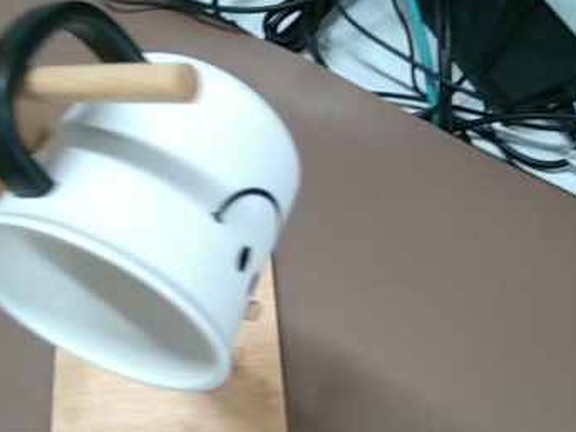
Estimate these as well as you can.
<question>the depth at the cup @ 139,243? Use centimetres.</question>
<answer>17.7 centimetres</answer>
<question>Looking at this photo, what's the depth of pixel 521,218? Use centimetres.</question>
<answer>49.1 centimetres</answer>
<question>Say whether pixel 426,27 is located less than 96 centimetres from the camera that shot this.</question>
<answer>yes</answer>
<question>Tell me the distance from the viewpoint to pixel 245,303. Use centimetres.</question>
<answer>21.3 centimetres</answer>
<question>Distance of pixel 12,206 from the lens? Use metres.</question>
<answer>0.182 metres</answer>
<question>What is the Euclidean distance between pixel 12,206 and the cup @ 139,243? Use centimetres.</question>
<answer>3.9 centimetres</answer>
